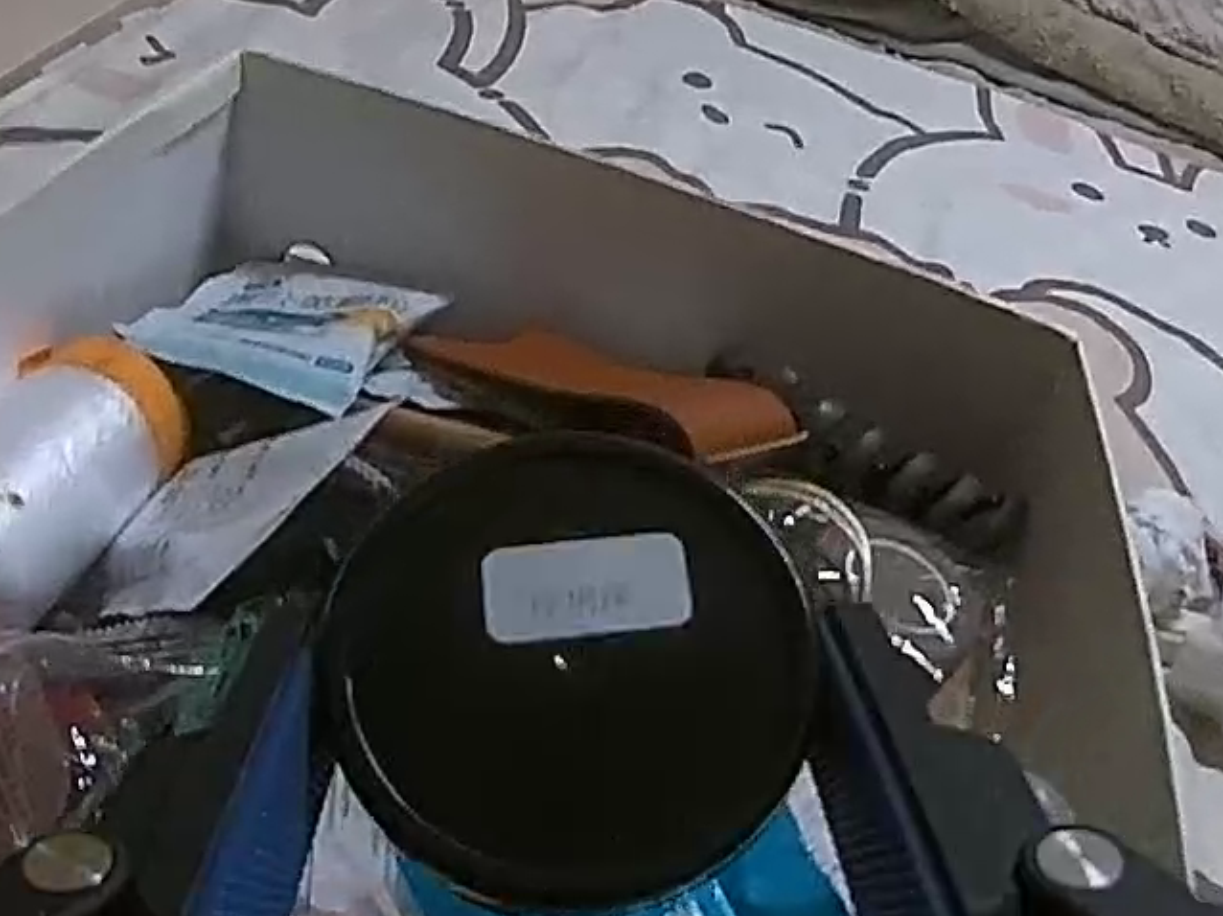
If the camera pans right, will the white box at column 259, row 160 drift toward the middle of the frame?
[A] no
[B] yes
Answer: A
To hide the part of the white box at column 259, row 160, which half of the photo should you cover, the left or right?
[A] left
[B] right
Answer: A
